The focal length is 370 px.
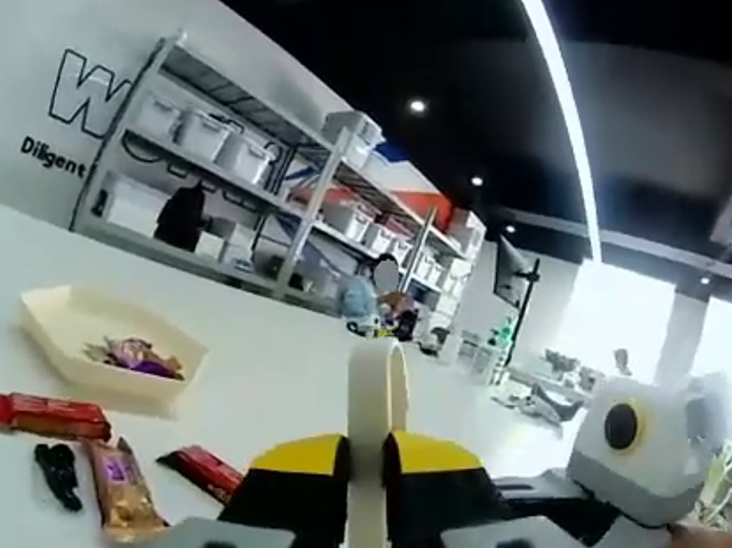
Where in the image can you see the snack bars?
(52, 414)

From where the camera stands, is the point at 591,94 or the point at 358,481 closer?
the point at 358,481

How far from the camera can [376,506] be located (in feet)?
0.335

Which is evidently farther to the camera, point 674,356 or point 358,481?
point 674,356

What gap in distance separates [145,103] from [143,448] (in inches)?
82.48

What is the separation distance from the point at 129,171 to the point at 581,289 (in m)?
5.477

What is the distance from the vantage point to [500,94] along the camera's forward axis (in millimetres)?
2821

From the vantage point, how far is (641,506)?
0.337 feet

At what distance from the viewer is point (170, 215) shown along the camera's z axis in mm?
2210

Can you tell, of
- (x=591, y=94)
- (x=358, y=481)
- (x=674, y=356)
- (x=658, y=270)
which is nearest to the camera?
(x=358, y=481)

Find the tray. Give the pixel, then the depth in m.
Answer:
(110, 349), 0.275 m

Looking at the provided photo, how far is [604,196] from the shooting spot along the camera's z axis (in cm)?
361.7

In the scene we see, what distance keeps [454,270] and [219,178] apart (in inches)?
133.17

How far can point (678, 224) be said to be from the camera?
3.299 meters

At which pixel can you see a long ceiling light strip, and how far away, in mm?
(538, 20), 1476 mm

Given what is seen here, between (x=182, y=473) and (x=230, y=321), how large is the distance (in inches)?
21.21

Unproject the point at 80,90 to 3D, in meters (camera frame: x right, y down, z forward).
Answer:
(-1.840, -1.176, 1.647)

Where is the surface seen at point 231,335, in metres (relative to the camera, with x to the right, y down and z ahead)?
(-0.234, 0.108, 0.616)

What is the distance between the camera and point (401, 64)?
287.5 cm

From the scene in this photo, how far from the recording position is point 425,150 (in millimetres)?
4188
